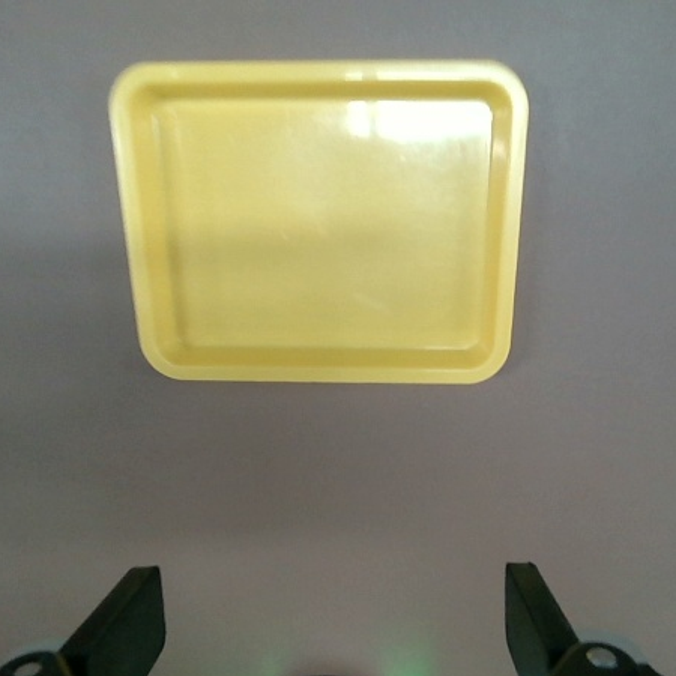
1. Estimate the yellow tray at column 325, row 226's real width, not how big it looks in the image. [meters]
0.333m.
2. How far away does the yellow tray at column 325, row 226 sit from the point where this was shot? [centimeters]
51.3cm.
